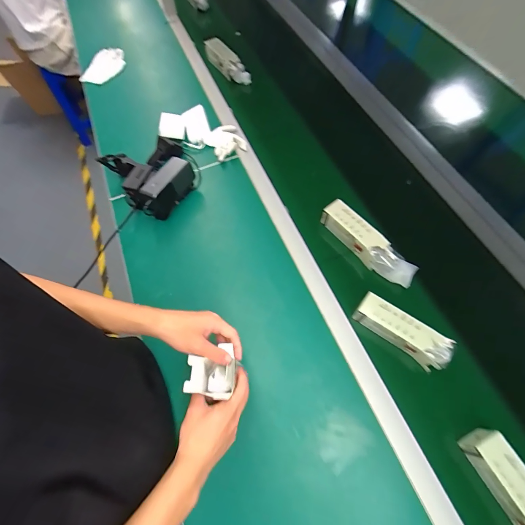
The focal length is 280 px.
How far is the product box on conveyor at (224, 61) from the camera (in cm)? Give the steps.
Opposite edges: (205, 40), (249, 84)
Physical span ≈ 20.6 cm
Span in the image = √((249 - 205)² + (84 - 40)²) = 62 px
Distance = focal length · physical span / span in the image = 280 · 20.6 / 62 = 93.0 cm
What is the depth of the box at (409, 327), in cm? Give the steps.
Opposite edges: (357, 307), (450, 362)
Physical span ≈ 19.6 cm
Span in the image = √((450 - 357)² + (362 - 307)²) = 108 px
Distance = focal length · physical span / span in the image = 280 · 19.6 / 108 = 50.8 cm
